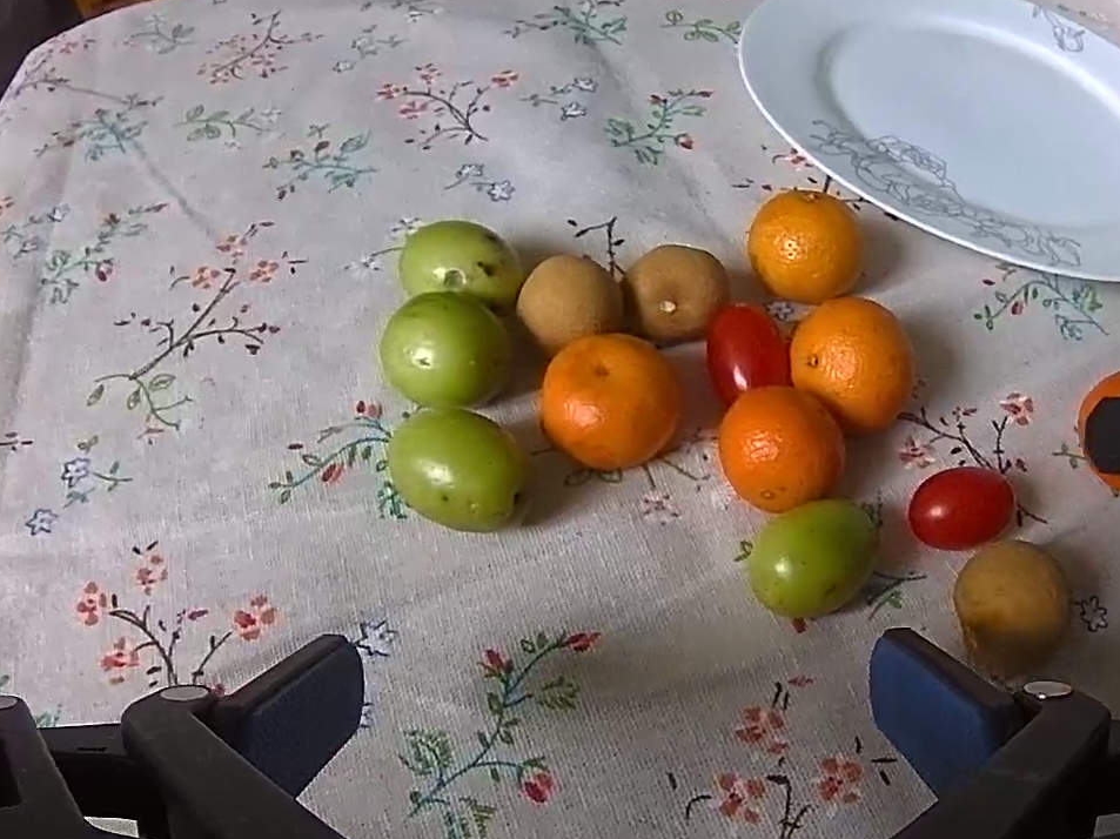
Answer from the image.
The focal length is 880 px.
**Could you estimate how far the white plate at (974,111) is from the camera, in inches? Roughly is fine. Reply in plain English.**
Along the camera's viewing axis, the white plate at (974,111) is 12 in out.

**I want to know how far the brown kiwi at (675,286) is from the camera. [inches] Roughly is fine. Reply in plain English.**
The brown kiwi at (675,286) lies at roughly 9 in from the camera.

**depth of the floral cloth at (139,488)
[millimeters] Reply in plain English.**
The floral cloth at (139,488) has a depth from the camera of 204 mm.

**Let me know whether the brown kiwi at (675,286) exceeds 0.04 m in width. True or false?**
false

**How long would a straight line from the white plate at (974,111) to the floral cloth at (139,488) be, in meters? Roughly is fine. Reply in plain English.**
The segment joining the white plate at (974,111) and the floral cloth at (139,488) has a length of 0.32 m.

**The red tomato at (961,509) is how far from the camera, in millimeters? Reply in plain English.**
The distance between the lens and the red tomato at (961,509) is 192 mm.

